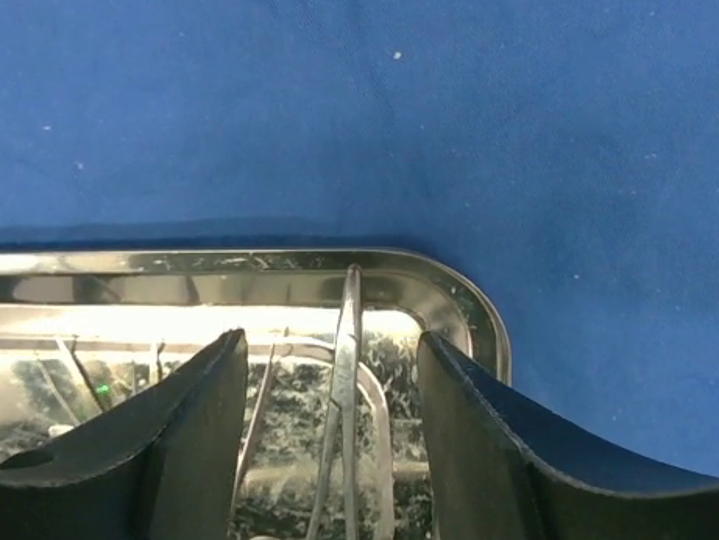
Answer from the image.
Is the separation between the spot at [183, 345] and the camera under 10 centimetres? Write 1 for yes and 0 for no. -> 0
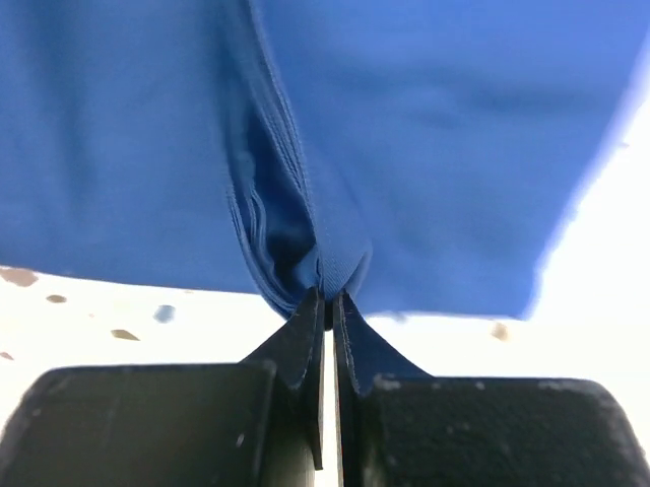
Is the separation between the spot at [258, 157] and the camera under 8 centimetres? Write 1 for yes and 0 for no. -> 0
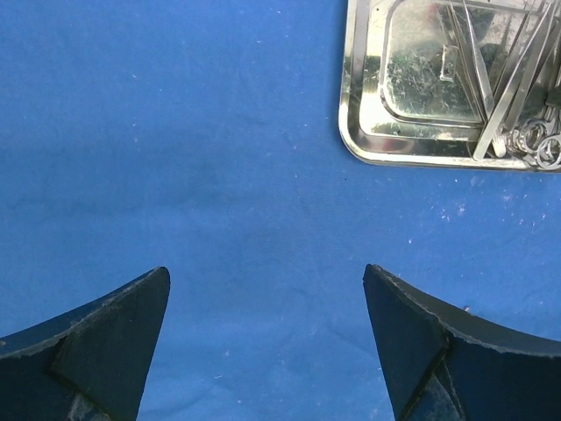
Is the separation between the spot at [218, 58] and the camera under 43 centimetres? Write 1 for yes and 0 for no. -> 1
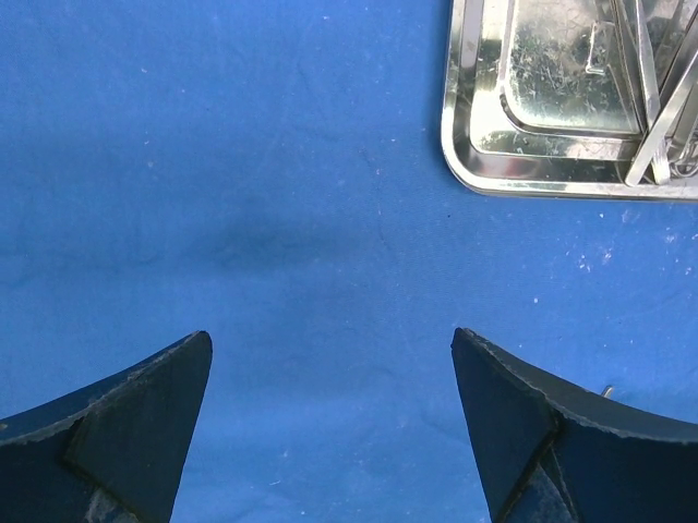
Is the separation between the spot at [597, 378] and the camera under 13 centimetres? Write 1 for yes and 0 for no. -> 0
